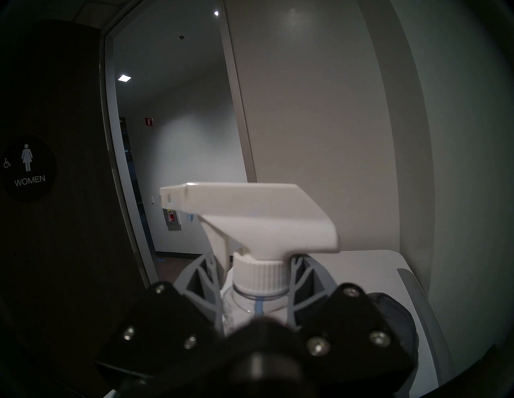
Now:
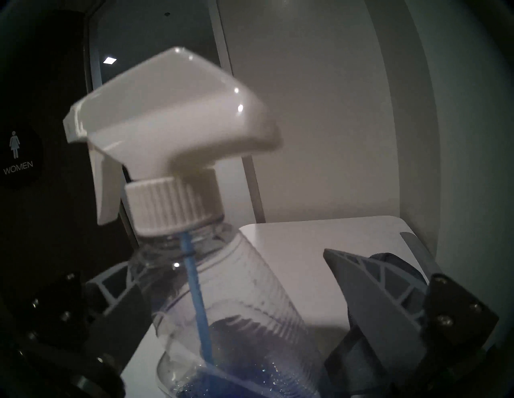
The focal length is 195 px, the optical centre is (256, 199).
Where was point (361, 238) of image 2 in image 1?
[360, 273]
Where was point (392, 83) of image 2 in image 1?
[393, 123]
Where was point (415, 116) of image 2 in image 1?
[413, 160]
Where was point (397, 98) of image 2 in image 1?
[398, 139]
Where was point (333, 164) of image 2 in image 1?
[335, 197]
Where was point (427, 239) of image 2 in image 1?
[422, 276]
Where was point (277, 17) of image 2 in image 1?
[286, 56]
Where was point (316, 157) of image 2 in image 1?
[319, 190]
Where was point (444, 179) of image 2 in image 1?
[438, 225]
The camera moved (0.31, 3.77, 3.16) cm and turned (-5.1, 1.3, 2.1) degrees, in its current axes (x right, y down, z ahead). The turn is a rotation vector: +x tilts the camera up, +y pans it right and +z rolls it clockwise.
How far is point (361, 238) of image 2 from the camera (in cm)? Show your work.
Match in image 1: (360, 273)
Lens distortion: too large to triangulate
Depth: about 42.9 cm
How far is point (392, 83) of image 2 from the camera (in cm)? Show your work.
Match in image 1: (393, 123)
Lens distortion: too large to triangulate
Depth: about 42.6 cm
